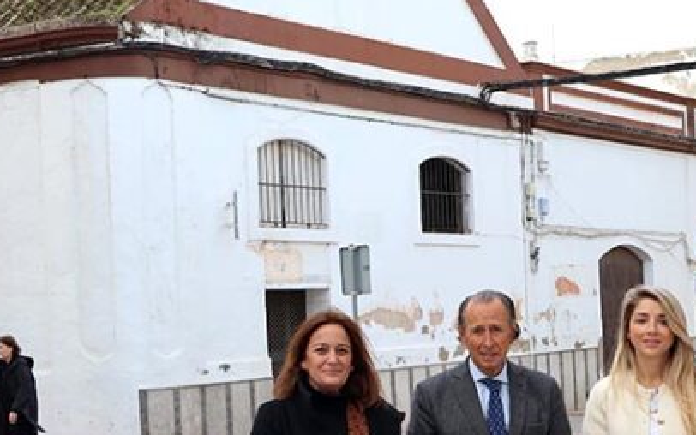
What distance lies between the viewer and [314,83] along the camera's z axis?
20.3 metres

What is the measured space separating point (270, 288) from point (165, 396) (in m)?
2.45

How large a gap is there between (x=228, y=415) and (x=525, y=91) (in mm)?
9414

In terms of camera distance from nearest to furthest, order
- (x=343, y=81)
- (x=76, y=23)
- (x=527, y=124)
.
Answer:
(x=76, y=23), (x=343, y=81), (x=527, y=124)

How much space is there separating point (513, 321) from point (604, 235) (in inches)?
880

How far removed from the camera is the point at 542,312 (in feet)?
83.1

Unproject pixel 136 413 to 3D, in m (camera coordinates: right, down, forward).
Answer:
(-2.48, 2.30, 17.15)

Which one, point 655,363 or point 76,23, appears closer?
point 655,363

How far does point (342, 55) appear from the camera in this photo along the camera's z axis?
825 inches

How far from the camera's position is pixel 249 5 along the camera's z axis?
1931 cm

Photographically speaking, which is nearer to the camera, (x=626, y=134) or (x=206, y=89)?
(x=206, y=89)

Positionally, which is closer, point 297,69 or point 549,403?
point 549,403

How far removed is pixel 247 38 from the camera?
19210 millimetres

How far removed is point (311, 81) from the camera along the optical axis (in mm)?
20251

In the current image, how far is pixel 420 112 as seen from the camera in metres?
22.6

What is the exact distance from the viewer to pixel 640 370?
527 cm

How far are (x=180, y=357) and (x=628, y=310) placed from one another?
42.6ft

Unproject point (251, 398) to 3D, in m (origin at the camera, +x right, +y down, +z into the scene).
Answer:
(-1.24, 2.31, 18.79)

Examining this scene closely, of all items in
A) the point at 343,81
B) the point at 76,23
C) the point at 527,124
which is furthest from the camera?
the point at 527,124

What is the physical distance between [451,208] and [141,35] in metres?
7.74

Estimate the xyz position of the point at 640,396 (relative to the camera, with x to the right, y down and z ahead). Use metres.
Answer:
(1.03, 0.63, 5.22)

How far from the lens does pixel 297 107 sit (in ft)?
65.6

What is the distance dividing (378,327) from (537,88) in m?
6.45
